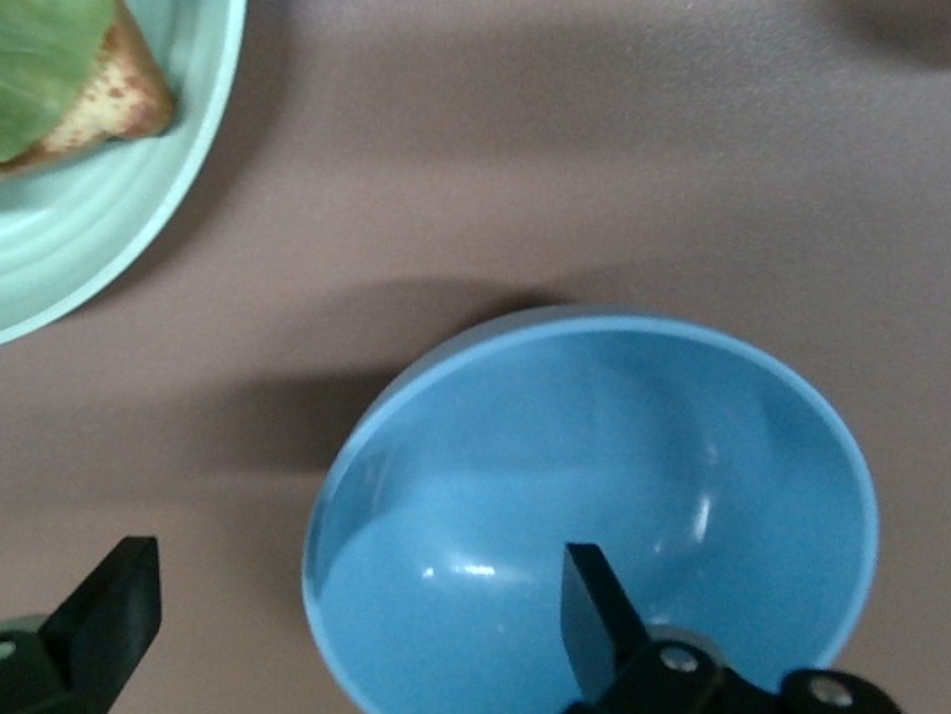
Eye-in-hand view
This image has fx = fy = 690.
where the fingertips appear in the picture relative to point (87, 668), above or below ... above
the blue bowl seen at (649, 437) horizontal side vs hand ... right
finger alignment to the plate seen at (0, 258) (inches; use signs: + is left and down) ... [3.8, -3.0]
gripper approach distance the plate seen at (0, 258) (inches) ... 0.9
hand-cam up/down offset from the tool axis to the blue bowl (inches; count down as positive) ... -1.0
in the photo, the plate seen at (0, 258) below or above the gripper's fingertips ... above
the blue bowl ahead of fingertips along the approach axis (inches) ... 1.6
